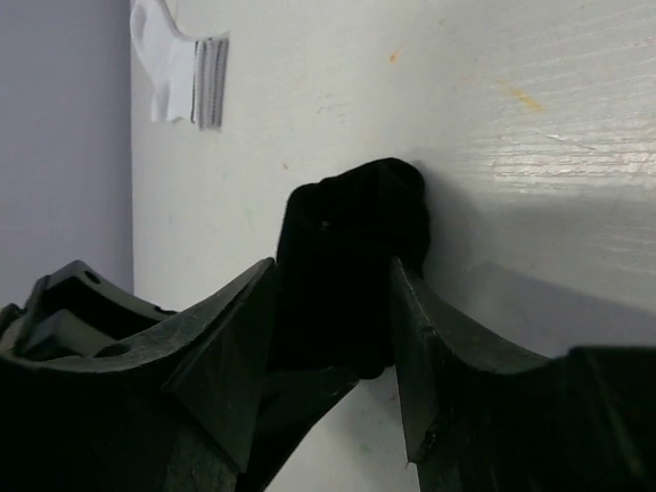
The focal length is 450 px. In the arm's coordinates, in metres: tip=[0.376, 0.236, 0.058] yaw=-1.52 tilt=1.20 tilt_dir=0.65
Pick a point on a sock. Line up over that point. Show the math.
Sock: at (185, 67)
Where the gripper would land: (384, 267)
Offset right in the image ≈ -0.302 m
Offset up in the image ≈ 0.157 m
Image right, in the arm's axes = (cos(yaw), sin(yaw)) = (cos(-1.52), sin(-1.52)) = (0.051, -0.999)
Image up, in the arm's axes = (-sin(yaw), cos(yaw)) = (0.999, 0.051)
Move = offset right * image right + offset up * image up = -0.302 * (0.051, -0.999) + 0.157 * (0.999, 0.051) = (0.141, 0.310) m
Goal = tip + move = (0.376, 0.236) + (0.141, 0.310) = (0.517, 0.546) m
Distance to move = sqrt(0.141^2 + 0.310^2) = 0.341 m
Lined up to begin with (within 0.02 m)? 0.341 >= 0.02, so no
